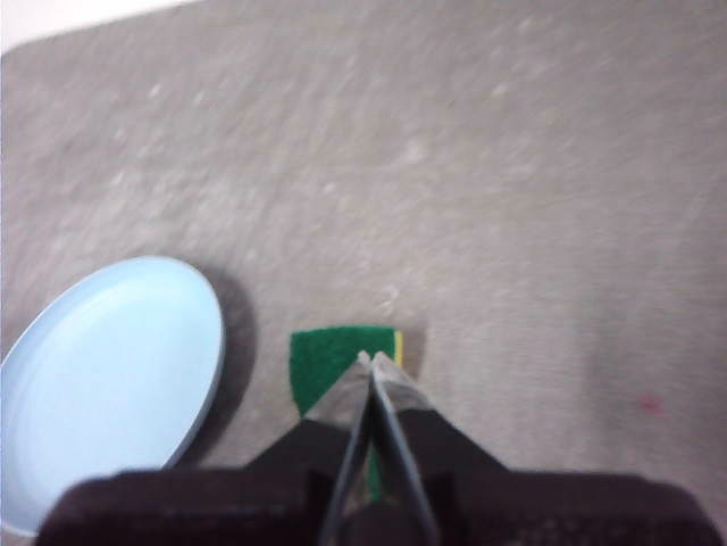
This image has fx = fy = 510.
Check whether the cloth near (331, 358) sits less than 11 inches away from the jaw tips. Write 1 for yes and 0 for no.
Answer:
1
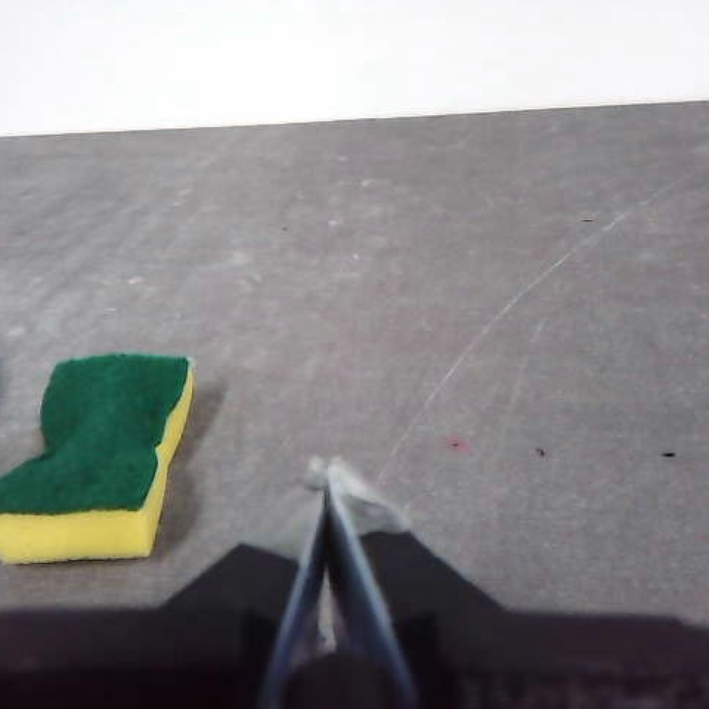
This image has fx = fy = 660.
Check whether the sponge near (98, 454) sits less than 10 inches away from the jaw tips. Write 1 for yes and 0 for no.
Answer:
1
